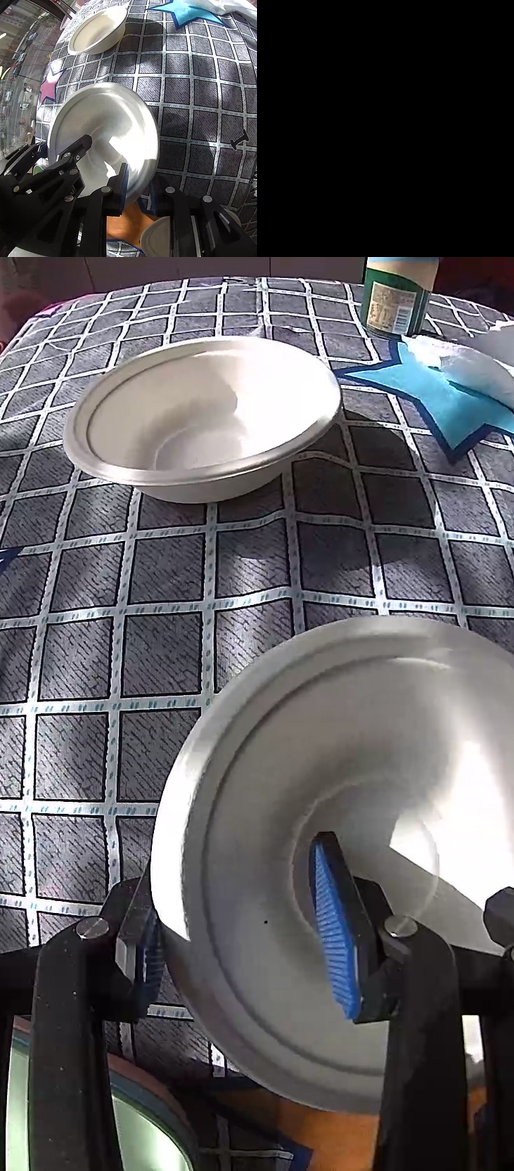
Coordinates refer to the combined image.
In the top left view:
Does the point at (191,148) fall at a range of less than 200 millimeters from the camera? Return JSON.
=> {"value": true}
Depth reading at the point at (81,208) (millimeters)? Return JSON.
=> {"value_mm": 60}
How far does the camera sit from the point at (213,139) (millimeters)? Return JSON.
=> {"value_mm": 141}
